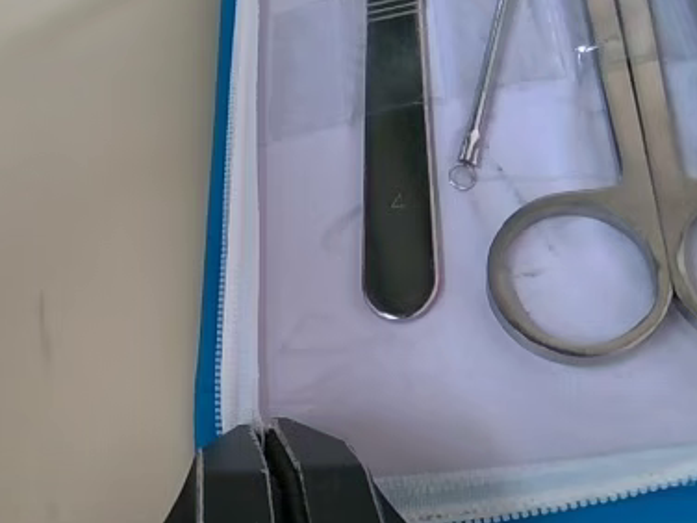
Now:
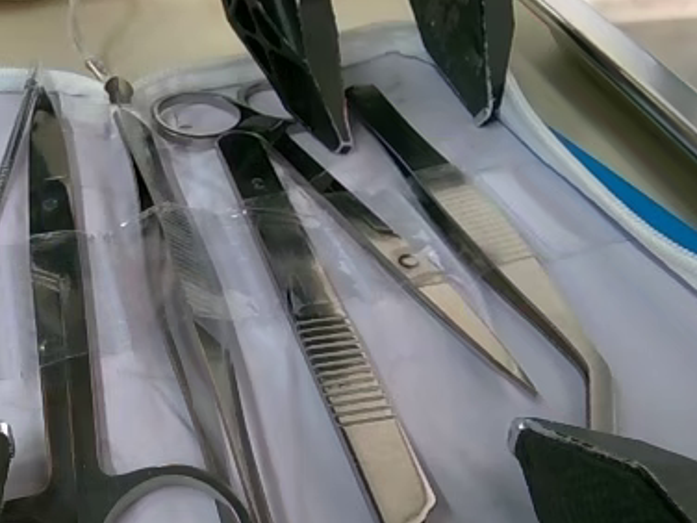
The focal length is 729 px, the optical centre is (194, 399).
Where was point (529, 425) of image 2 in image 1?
out of view
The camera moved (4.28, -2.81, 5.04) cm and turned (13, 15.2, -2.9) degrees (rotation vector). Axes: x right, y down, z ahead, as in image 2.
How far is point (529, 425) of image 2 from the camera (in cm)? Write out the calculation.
Same point in image 1: out of view, so can't triangulate
Depth ≈ 10.3 cm
